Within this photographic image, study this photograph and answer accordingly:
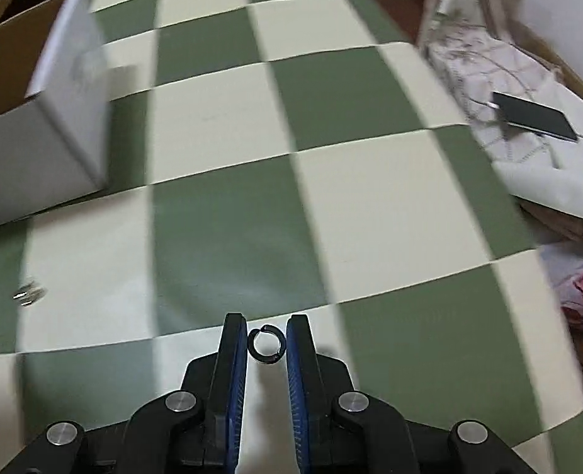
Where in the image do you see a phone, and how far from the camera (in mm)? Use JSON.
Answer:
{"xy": [534, 117], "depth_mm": 499}

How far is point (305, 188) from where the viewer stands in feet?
0.590

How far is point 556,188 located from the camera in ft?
1.358

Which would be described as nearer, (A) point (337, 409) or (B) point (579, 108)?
(A) point (337, 409)

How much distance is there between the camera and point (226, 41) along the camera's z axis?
0.241 metres

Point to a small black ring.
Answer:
[266,343]

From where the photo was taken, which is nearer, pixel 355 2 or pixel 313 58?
pixel 313 58

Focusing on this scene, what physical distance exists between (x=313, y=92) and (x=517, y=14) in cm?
68.9

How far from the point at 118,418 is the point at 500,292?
6.64 inches

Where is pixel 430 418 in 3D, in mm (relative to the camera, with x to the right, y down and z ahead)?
(54, 69, 130)

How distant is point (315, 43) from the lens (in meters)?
0.233

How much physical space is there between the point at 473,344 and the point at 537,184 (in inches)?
15.87

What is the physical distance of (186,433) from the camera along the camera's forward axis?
0.068m

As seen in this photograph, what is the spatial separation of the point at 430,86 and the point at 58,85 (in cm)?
20.3

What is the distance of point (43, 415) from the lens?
13.3 cm

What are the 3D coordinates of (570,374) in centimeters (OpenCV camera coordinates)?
(12.3, 6.1, 13.0)

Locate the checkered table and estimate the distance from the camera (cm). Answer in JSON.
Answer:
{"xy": [330, 176], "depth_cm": 18.2}

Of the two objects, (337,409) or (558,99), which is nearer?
(337,409)

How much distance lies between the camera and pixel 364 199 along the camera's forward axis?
17.5cm

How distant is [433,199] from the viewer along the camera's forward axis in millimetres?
174
